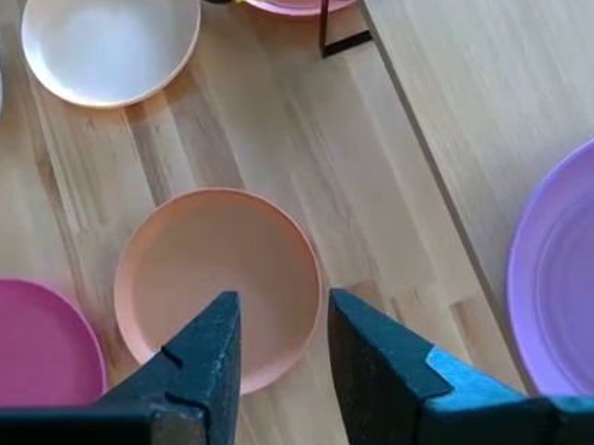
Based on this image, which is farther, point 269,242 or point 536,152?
point 269,242

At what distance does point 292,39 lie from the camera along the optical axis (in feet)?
1.543

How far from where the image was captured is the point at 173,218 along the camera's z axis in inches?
16.90

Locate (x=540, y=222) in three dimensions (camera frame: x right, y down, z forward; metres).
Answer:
(0.134, 0.000, 0.274)

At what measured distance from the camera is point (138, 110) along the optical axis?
0.455m

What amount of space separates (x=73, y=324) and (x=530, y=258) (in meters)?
0.367

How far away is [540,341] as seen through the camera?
0.899 ft

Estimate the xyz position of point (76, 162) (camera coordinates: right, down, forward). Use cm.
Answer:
(-22.2, -6.1, 44.4)

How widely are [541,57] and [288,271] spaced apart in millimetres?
248

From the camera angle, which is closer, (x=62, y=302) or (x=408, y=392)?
(x=408, y=392)

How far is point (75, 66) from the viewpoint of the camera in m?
0.459

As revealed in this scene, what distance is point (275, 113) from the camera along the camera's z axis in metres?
0.457

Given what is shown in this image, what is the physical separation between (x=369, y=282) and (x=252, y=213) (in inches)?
4.89

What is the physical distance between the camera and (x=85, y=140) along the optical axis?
44.8 centimetres

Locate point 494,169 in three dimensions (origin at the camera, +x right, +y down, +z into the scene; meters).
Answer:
(0.119, -0.032, 0.299)

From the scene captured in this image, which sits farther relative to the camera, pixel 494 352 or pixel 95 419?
pixel 494 352

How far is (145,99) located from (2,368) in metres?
0.294

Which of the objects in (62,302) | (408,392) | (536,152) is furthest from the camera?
(62,302)

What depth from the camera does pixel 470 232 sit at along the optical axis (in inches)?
11.55

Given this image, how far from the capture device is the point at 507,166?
0.983 ft

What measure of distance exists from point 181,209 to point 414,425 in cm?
38.6

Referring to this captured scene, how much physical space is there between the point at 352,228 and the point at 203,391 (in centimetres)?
38.5

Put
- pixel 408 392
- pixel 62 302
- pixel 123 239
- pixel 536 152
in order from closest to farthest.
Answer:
1. pixel 408 392
2. pixel 536 152
3. pixel 62 302
4. pixel 123 239
